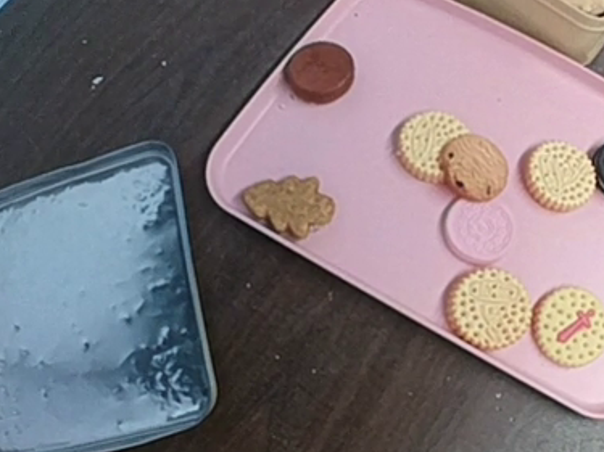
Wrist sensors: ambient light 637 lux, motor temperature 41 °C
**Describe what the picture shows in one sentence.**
A pink tray holding several biscuit-like items sits on a dark wood-patterned surface, beside a shiny blue-grey container or tray.

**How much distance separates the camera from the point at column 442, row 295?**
The depth is 12.0in.

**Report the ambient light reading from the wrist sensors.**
The ambient light reading is 637 lux.

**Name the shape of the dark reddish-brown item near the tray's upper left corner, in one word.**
Round

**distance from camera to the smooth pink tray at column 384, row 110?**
Its depth is about 13.9in.

